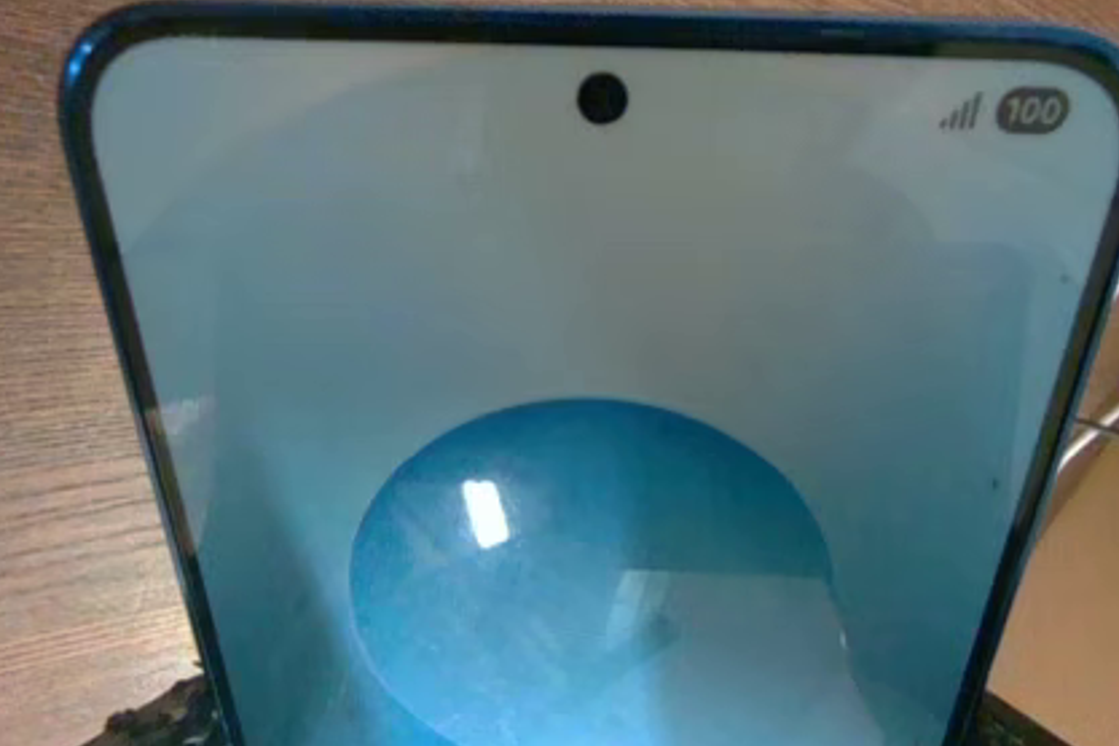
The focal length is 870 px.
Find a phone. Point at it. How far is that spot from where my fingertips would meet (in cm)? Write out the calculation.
Where the fingertips would meet: at (601, 734), depth ≈ 9.5 cm
Phone: at (610, 291), depth ≈ 5.9 cm
Forward = object depth - fingertip depth = 5.9 - 9.5 = -3.6 cm
Right of the fingertips ≈ 0.1 cm
Down from the fingertips ≈ -4.3 cm
Straight-line distance = √(forward² + right² + down²) = √((-3.6)² + 0.1² + (-4.3)²) = 5.6 cm
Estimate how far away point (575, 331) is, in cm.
6.1
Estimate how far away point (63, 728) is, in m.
0.23
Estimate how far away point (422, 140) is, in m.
0.06
